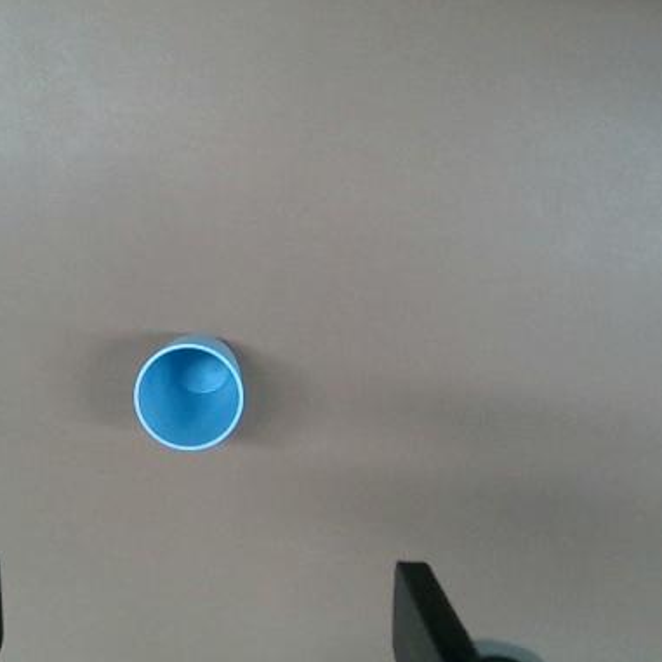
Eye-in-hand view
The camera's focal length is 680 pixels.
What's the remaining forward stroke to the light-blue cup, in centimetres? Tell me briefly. Estimated 41.9 cm.
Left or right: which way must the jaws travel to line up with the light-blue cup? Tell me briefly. The answer is left.
